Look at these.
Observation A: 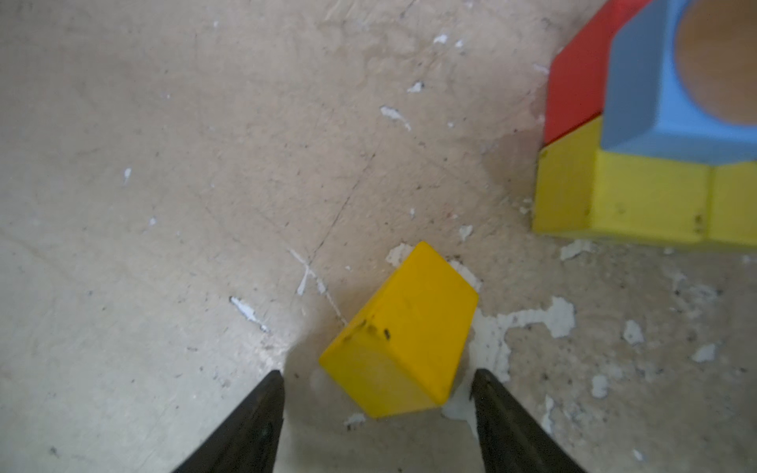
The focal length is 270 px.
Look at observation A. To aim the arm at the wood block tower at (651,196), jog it 0.073 m to the right and 0.065 m up.
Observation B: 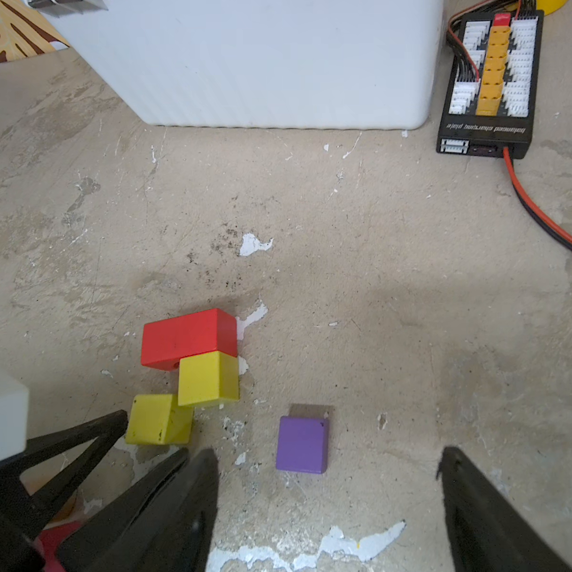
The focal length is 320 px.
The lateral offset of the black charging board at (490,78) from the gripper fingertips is 0.134 m to the right.
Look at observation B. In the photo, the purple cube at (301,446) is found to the left of the gripper.
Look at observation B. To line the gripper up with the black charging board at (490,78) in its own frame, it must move 0.109 m up.
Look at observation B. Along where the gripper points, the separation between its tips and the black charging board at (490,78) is 0.237 m.
